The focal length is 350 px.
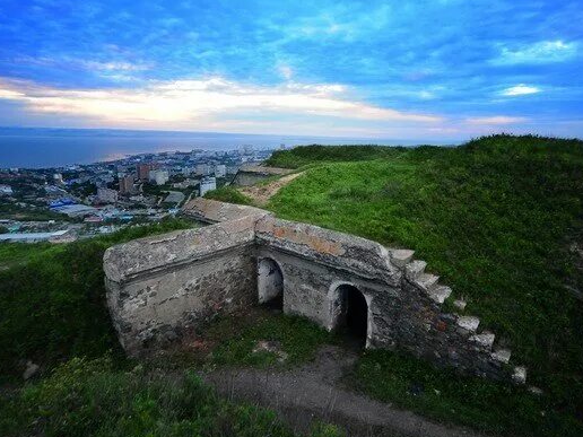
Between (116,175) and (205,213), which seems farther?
(116,175)

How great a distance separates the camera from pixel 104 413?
4146mm

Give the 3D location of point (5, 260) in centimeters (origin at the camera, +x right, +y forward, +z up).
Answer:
(-1068, 1407, -155)

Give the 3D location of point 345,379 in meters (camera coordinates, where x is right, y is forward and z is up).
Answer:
(1.23, 7.87, -3.60)

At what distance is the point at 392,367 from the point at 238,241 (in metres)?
5.09

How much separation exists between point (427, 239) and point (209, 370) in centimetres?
629

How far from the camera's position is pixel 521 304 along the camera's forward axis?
24.6 feet

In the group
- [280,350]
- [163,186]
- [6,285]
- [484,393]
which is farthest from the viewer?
[163,186]

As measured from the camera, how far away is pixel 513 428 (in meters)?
6.20

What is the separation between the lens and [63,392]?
187 inches

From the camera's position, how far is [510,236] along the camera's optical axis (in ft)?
29.8

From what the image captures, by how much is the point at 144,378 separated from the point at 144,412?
2.46 m

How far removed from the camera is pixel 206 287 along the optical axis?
9.68m

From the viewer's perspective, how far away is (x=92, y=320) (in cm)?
930

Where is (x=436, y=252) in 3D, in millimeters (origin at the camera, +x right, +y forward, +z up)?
(3789, 8863, -878)

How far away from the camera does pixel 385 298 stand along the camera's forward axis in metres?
8.14

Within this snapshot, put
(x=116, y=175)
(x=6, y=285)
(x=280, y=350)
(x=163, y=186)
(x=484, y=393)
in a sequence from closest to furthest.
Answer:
(x=484, y=393) < (x=280, y=350) < (x=6, y=285) < (x=163, y=186) < (x=116, y=175)

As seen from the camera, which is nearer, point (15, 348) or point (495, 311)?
point (495, 311)

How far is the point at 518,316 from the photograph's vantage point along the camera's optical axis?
23.9ft

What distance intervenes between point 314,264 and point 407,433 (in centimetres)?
414

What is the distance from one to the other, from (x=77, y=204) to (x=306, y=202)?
85.9ft

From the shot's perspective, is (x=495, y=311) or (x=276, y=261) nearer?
(x=495, y=311)

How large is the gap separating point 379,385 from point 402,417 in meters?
0.85
